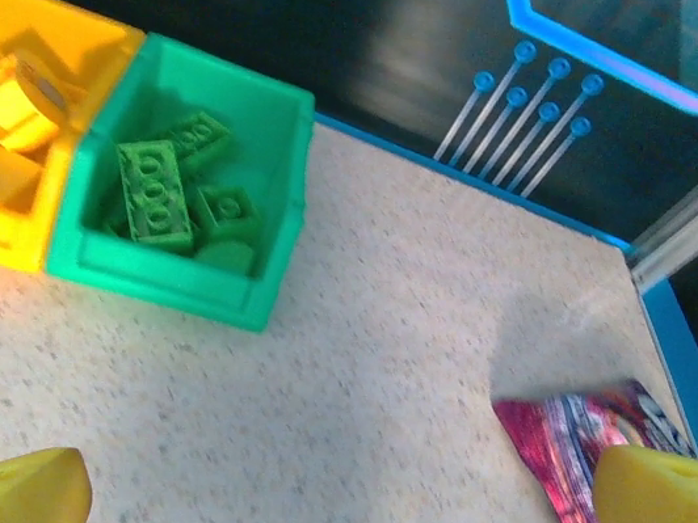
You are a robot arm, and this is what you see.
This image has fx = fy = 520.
Does the spot at column 11, row 135 appear deeper in the image than the spot at column 172, row 142?
(A) Yes
(B) No

(B) No

Verify: the spot at column 263, row 433 has smaller depth from the camera than the spot at column 595, row 496.
(A) Yes
(B) No

(B) No

Which of the spot at column 277, row 102 and the spot at column 194, row 351 is the camera farther from?
(A) the spot at column 277, row 102
(B) the spot at column 194, row 351

(A) the spot at column 277, row 102

Would you say the spot at column 21, row 344 sits under 50cm away from the camera?
(A) No
(B) Yes

(B) Yes

